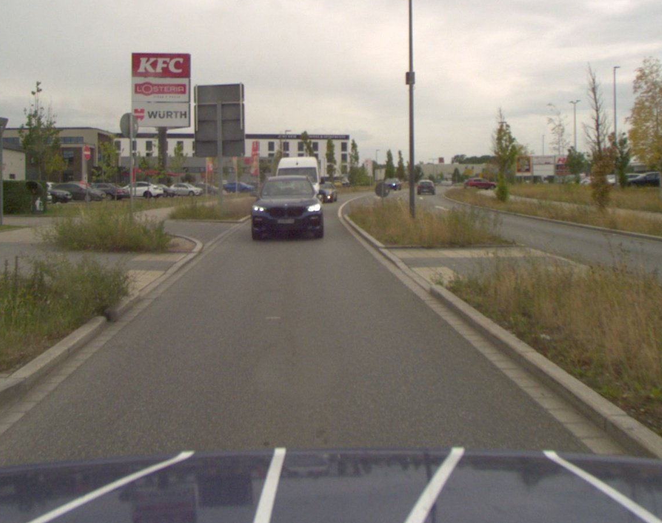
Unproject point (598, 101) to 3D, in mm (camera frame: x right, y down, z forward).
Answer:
(9072, -5551, 18492)

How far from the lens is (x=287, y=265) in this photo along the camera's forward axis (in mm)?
10160

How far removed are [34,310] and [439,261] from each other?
22.7 ft

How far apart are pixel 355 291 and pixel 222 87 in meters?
19.4

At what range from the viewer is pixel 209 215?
1992 cm

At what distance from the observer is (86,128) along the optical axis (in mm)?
74363

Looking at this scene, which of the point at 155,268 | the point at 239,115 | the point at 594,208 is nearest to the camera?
the point at 155,268

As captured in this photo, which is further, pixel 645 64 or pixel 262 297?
pixel 645 64

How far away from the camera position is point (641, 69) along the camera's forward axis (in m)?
26.5

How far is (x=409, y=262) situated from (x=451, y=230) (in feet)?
7.38

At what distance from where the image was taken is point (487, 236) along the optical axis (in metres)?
11.7

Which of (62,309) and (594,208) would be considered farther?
(594,208)

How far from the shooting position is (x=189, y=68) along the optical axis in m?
69.8

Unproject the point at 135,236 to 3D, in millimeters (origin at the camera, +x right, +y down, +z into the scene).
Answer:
(-4358, -554, 11215)

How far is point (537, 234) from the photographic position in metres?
16.2

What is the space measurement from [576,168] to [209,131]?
169 feet

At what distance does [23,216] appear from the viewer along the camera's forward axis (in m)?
20.0

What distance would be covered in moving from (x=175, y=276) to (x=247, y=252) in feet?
10.9

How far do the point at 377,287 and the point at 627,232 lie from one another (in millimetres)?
10786

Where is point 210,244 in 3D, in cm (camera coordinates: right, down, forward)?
(-320, -46, 1343)

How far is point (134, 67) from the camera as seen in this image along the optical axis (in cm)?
6837

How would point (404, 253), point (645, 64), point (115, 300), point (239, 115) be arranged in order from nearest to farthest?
point (115, 300), point (404, 253), point (239, 115), point (645, 64)

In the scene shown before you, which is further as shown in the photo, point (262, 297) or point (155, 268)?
point (155, 268)
